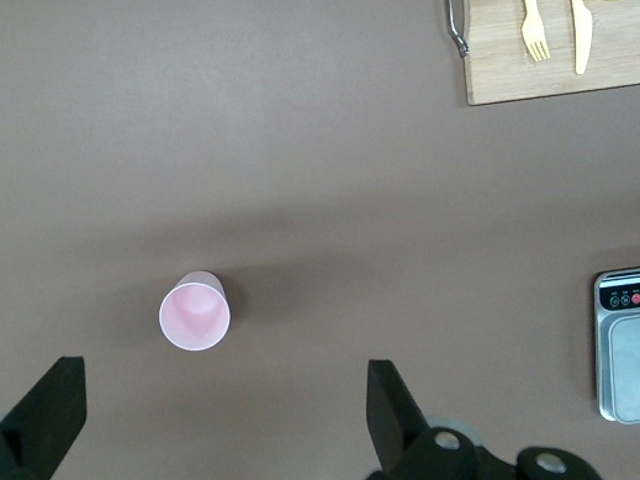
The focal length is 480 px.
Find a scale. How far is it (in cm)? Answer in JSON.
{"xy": [620, 289], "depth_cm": 60.6}
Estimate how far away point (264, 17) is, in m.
0.564
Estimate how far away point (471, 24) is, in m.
0.570
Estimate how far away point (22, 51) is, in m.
0.554
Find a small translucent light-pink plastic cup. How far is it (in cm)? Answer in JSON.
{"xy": [194, 312], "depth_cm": 58.5}
